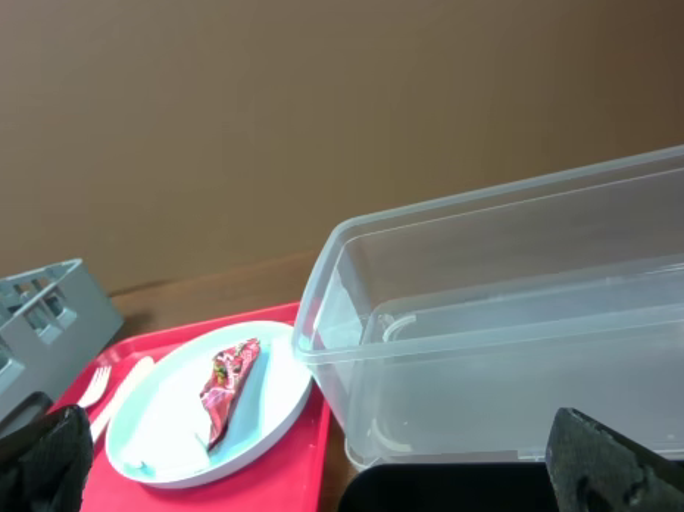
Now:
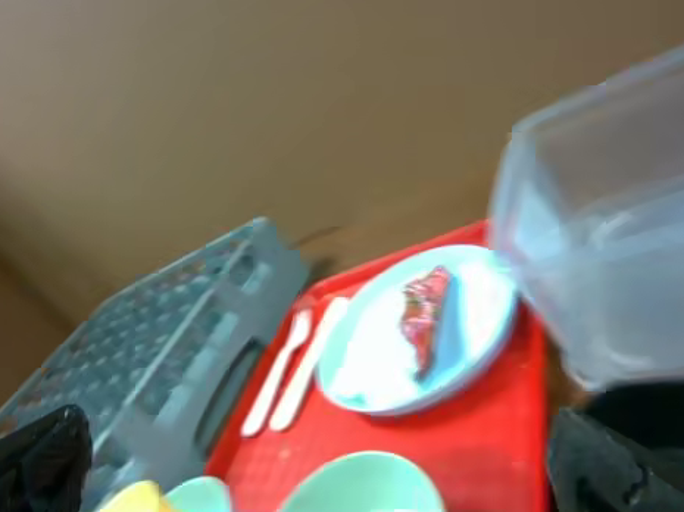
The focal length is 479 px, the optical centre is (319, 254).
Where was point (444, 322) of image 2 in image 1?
[244, 395]
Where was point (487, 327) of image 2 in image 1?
[285, 404]
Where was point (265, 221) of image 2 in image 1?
[80, 264]
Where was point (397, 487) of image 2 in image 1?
out of view
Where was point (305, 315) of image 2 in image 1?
[104, 372]
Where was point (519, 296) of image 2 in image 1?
[312, 378]
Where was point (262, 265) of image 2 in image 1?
[67, 311]
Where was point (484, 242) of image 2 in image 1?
[294, 323]
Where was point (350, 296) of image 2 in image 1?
[158, 358]
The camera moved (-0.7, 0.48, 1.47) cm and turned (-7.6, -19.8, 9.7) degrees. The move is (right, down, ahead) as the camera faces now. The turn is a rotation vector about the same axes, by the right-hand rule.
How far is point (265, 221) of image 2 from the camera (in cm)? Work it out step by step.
Match in image 1: (80, 264)
Lens distortion: small
With the camera's turn undone = (80, 264) rotated by (7.6, 19.8, -9.7) degrees = (261, 225)
Shift in x = 261 − 265 = -4 px, too small to triangulate
Depth ≈ 64.2 cm
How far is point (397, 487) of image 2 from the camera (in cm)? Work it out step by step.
Match in image 1: out of view, so can't triangulate
Depth ≈ 27.0 cm
